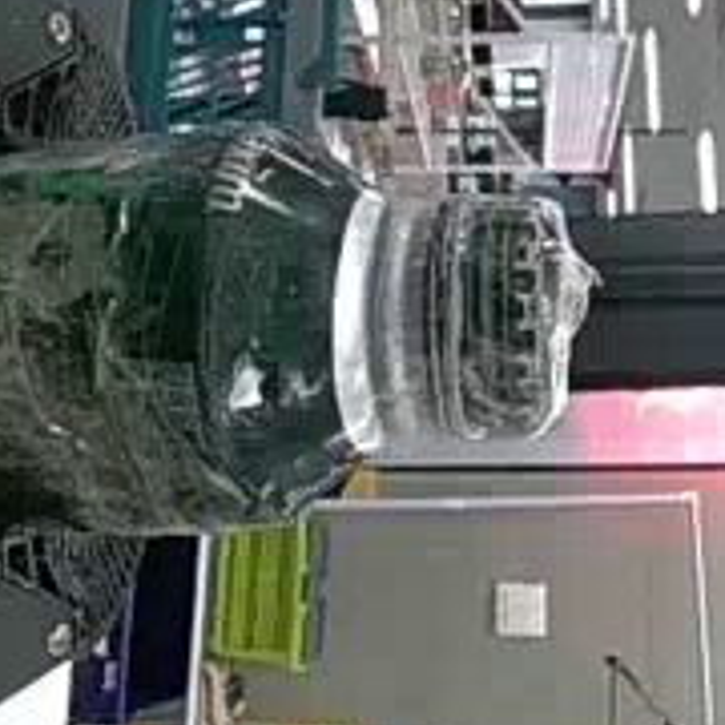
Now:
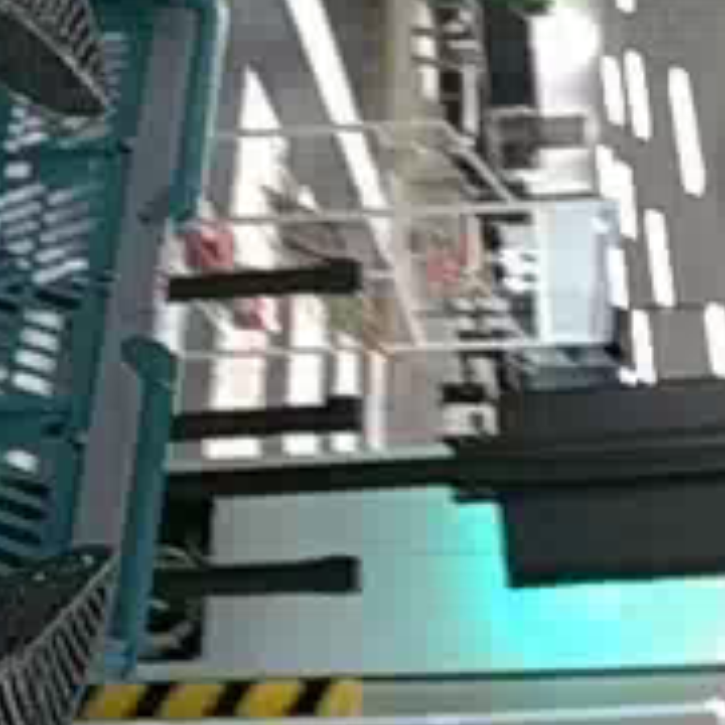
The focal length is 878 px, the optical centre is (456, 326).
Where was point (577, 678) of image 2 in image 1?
[567, 472]
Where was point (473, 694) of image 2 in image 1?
[475, 484]
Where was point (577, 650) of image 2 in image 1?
[568, 449]
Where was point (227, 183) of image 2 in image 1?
out of view
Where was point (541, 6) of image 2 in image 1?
out of view
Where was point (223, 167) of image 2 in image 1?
out of view
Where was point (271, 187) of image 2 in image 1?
out of view
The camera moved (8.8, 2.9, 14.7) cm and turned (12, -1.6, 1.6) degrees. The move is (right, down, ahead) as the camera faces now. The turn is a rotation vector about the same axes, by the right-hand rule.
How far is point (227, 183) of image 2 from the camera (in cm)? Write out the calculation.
Match in image 1: out of view, so can't triangulate
Depth by eye ≈ 368.3 cm
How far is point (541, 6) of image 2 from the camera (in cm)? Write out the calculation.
Match in image 1: out of view, so can't triangulate
Depth by eye ≈ 981.1 cm
